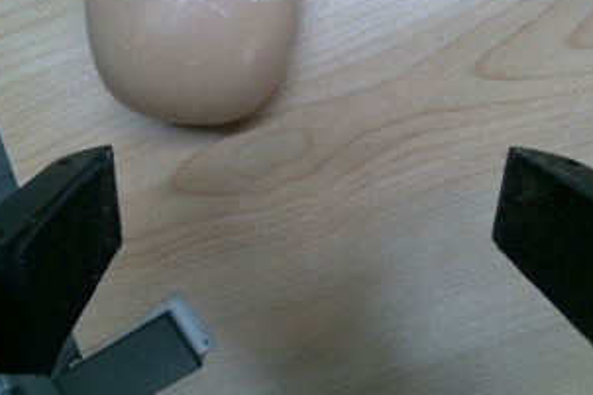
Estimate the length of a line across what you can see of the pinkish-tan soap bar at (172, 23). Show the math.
Actual size ≈ 5.3 cm
Edges: (87, 23), (295, 23)
Size in the image = 295 - 87 = 208 px
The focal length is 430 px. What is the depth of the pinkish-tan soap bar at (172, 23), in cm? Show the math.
Distance = focal length × actual size / size in the image = 430 × 5.3 / 208 = 11.0 cm
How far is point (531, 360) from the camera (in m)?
0.13
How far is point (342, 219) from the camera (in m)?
0.13
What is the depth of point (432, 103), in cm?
12.8
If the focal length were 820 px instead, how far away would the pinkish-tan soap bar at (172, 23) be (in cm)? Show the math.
Distance = focal length × actual size / size in the image = 820 × 5.3 / 208 = 20.9 cm
